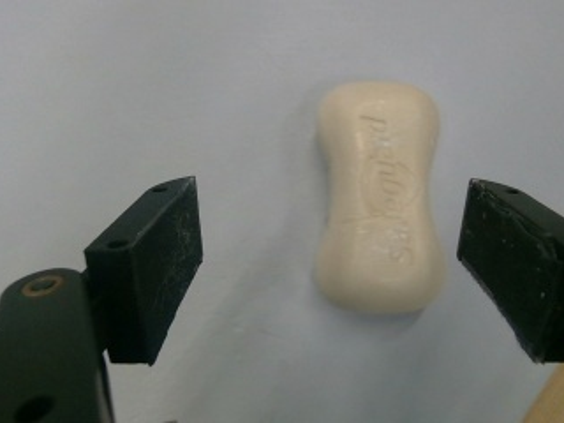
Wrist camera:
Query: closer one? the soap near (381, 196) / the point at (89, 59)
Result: the soap near (381, 196)
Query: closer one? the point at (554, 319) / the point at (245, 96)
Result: the point at (554, 319)
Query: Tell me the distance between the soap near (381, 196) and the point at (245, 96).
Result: about 0.082 m
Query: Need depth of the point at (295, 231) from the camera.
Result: about 0.171 m
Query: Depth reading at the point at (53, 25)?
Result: about 0.187 m
